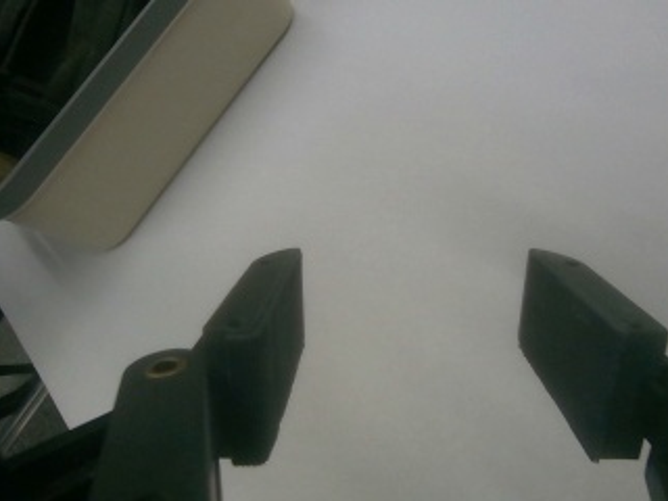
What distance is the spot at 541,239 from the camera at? around 0.21 m
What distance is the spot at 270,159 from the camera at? around 0.32 m
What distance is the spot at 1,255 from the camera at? around 0.42 m
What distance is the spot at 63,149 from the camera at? around 0.29 m
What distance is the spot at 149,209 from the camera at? around 0.35 m
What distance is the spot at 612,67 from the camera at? around 0.23 m
